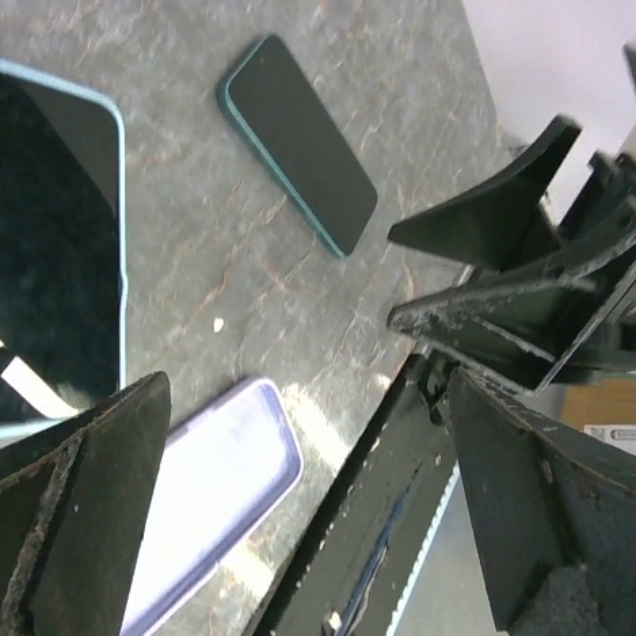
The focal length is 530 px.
Please indicate whether the phone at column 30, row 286 is to the right or left of the gripper jaws in the image.
left
Moving 9 centimeters along the pointing direction, do the gripper's fingertips overshoot the phone? Return a boolean.
True
